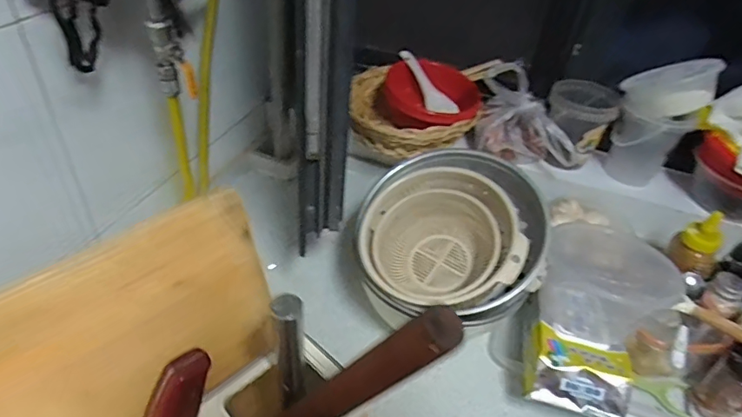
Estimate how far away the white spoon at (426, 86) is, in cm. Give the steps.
Edge pixels: (399, 52), (453, 114)
Physical span across the view ≈ 16.0 cm
Apparent span = √((453 - 399)² + (114 - 52)²) = 82 px
Focal length ≈ 490 px
Distance = focal length × physical span / apparent span = 490 × 16.0 / 82 = 95.6 cm
